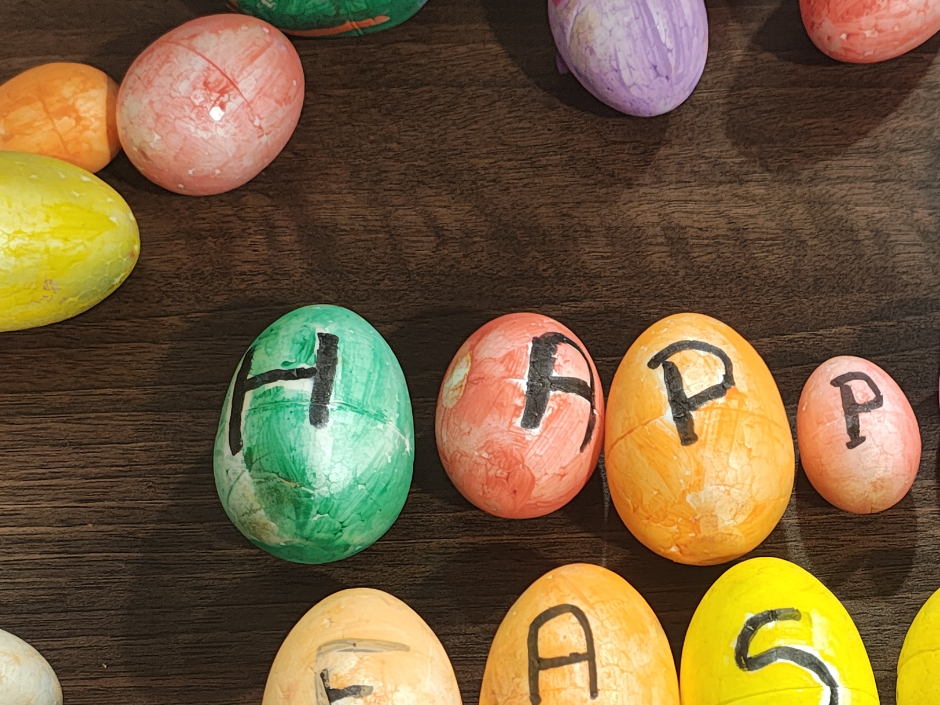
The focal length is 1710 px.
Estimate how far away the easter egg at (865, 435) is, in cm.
46.8
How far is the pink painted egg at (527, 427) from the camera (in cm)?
46.2
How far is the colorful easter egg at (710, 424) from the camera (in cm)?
45.7
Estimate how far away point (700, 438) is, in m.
0.432
